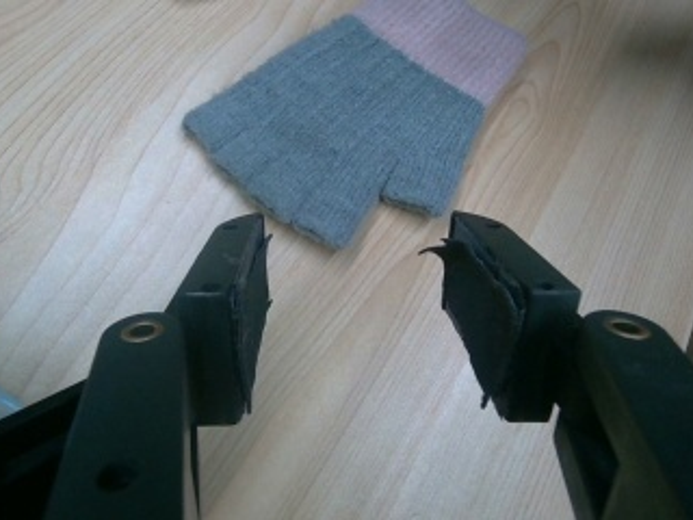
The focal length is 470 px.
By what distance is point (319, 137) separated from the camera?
0.683ft

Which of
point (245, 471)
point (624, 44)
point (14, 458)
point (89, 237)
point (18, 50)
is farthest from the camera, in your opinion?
point (624, 44)

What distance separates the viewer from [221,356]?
8.1cm

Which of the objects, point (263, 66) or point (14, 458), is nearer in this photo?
point (14, 458)

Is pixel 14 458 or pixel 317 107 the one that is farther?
pixel 317 107

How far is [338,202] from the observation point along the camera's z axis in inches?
7.76

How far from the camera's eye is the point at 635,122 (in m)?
0.256

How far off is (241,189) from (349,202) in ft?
0.153

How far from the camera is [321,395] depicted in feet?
0.580

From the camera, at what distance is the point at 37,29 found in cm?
21.4

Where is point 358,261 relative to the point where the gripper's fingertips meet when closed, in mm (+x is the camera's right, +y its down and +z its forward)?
(5, 5, 91)

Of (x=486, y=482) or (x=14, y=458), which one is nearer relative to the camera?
(x=14, y=458)

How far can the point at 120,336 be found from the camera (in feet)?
0.237

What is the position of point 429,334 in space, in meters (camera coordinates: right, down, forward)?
(0.034, 0.030, 0.193)

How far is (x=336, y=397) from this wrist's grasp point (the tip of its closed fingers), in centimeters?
9.0

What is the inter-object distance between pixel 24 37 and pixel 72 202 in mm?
92

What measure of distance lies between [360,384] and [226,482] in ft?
0.193

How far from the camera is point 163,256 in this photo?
185mm

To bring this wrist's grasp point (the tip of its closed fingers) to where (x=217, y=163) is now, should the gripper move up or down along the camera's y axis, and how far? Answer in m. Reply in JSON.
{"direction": "up", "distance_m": 0.036}

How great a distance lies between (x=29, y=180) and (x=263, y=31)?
0.131 metres

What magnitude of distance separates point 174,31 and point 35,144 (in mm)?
86

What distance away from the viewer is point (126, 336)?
72 millimetres

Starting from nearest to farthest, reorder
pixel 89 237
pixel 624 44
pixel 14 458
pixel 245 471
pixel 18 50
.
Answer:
pixel 14 458 < pixel 245 471 < pixel 89 237 < pixel 18 50 < pixel 624 44

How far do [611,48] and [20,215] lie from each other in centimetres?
31.5

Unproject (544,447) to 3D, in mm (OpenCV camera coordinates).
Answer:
(77, 73, 185)

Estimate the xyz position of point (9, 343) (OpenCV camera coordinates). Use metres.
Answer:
(-0.121, 0.030, 0.163)

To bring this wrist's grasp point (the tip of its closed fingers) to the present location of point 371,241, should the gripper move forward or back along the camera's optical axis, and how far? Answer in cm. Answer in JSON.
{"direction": "forward", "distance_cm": 9.6}
